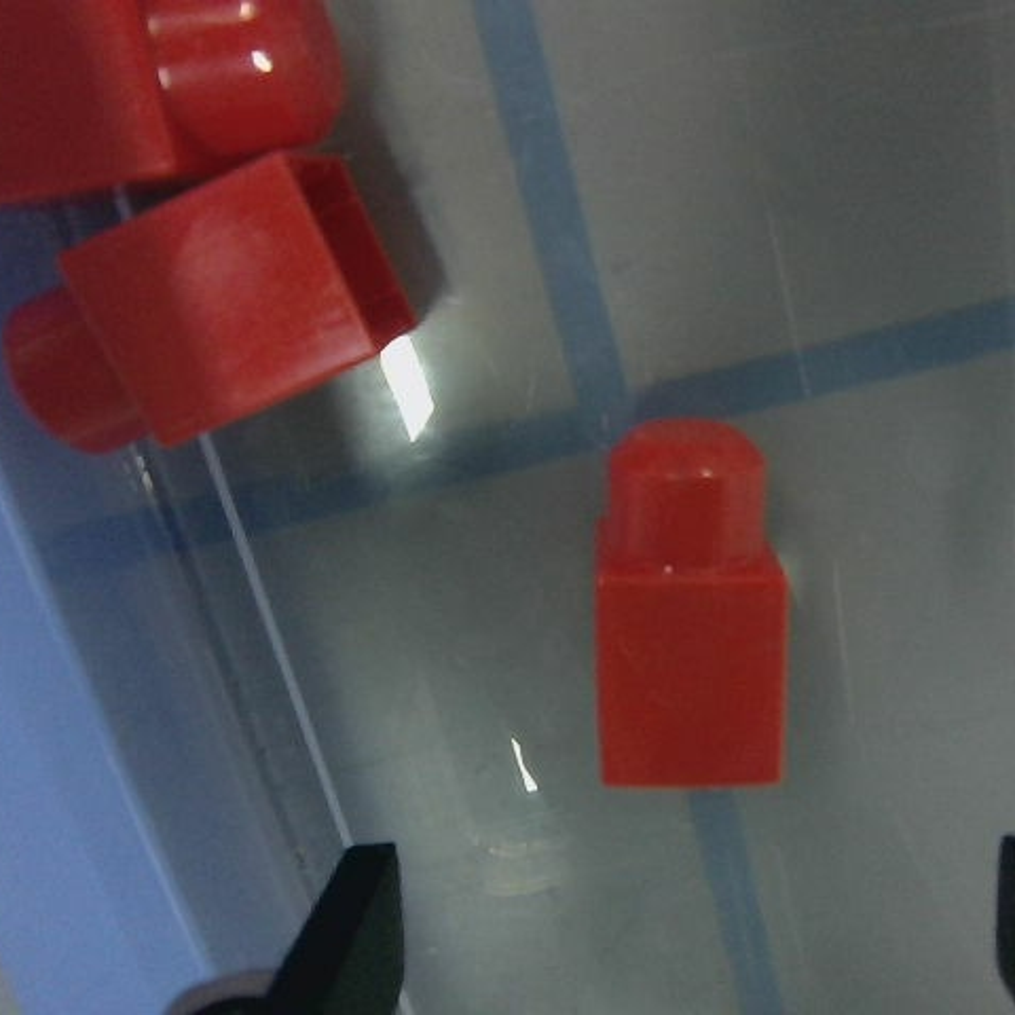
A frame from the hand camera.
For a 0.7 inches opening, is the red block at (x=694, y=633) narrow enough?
no
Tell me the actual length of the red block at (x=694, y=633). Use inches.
about 2.4 inches
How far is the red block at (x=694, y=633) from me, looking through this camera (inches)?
about 6.2 inches
